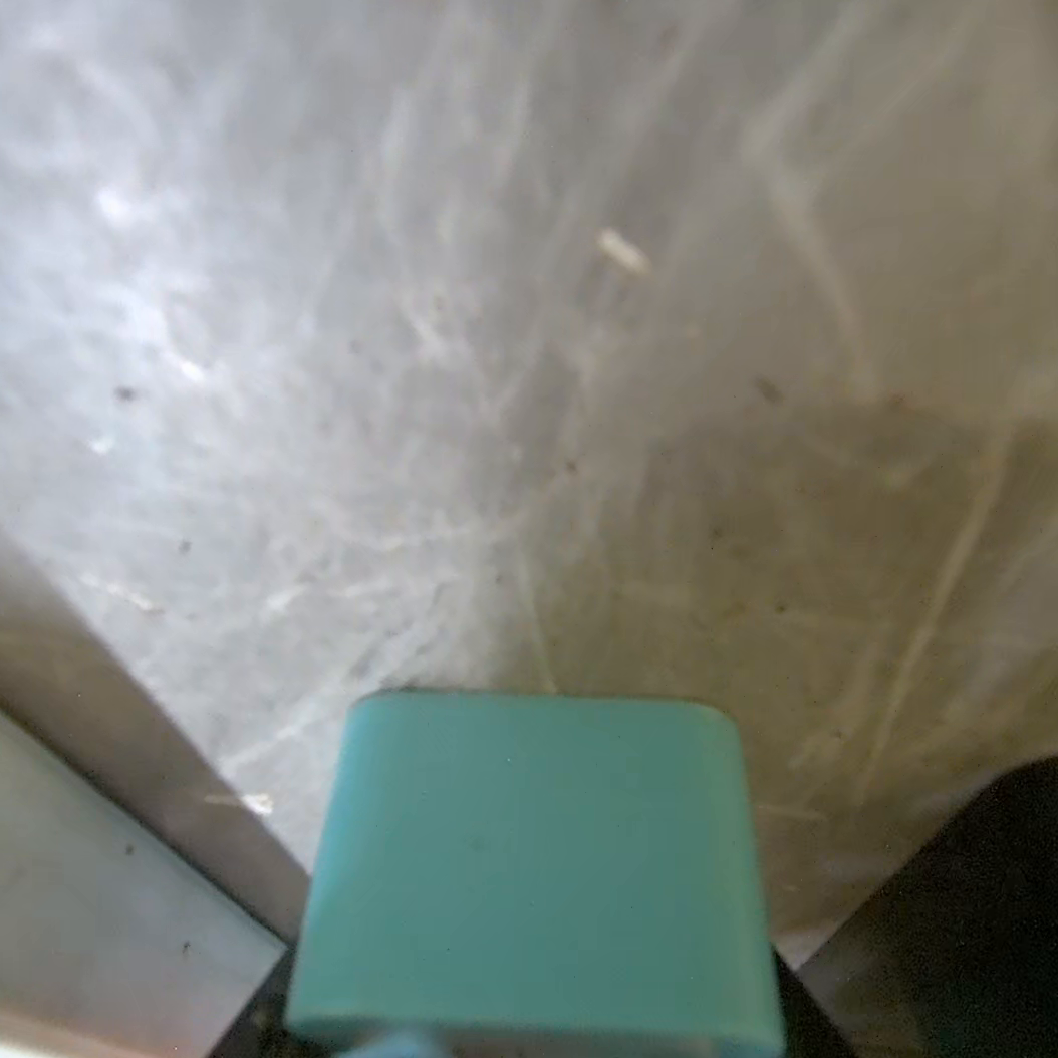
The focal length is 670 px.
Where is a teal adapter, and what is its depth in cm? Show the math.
Location: (531, 851)
Opposite edges: (309, 893), (764, 913)
Apparent size = √((764 - 309)² + (913 - 893)²) = 455 px
Actual size ≈ 4.4 cm
Depth = focal length · actual size / apparent size = 670 · 4.4 / 455 = 6.5 cm
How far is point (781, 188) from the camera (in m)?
0.038
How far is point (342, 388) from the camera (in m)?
0.047
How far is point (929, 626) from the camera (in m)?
0.061
